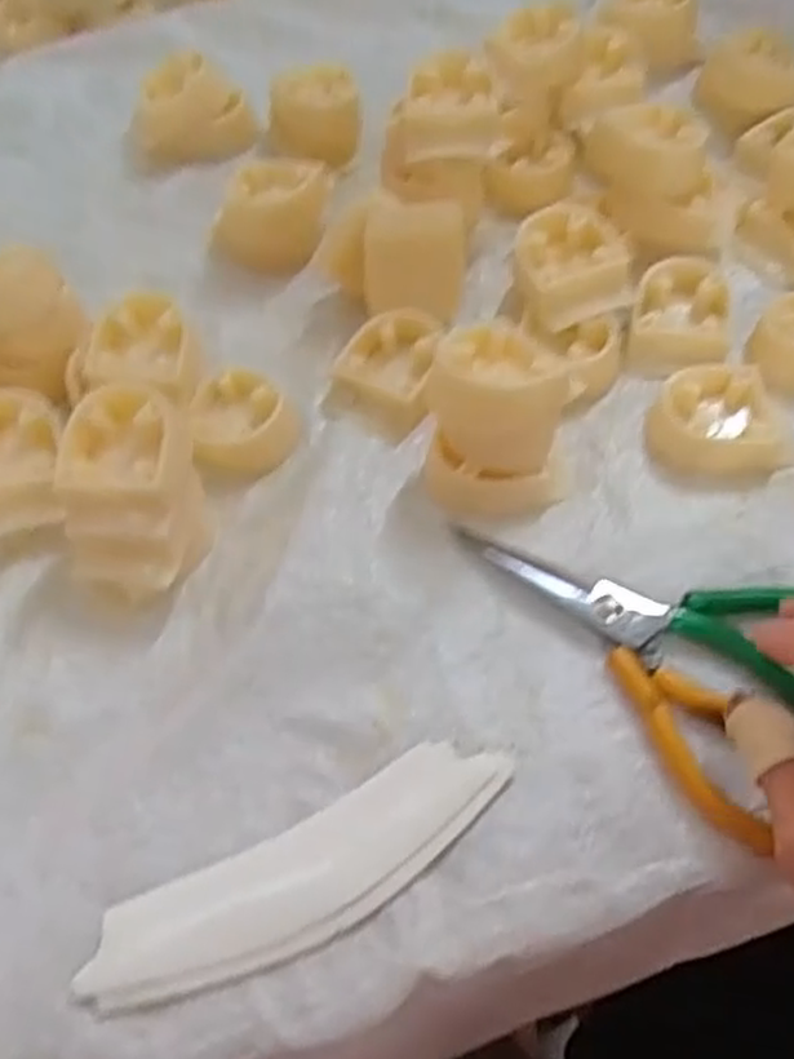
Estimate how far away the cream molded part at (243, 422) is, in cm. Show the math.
Endpoints: (188, 423), (300, 424)
Physical size ~ 5.2 cm
Size in the image = sqrt((300 - 188)**2 + (424 - 423)**2) = 112 px
Focal length ~ 900 px
Depth = focal length * physical size / size in the image = 900 * 5.2 / 112 = 41.8 cm
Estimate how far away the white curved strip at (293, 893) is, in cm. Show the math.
Endpoints: (76, 999), (513, 765)
Physical size ~ 17.4 cm
Size in the image = sqrt((513 - 76)**2 + (999 - 765)**2) = 496 px
Depth = focal length * physical size / size in the image = 900 * 17.4 / 496 = 31.6 cm
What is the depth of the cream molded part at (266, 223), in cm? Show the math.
Endpoints: (285, 158), (257, 271)
Physical size ~ 6.3 cm
Size in the image = sqrt((285 - 257)**2 + (271 - 158)**2) = 116 px
Depth = focal length * physical size / size in the image = 900 * 6.3 / 116 = 48.9 cm
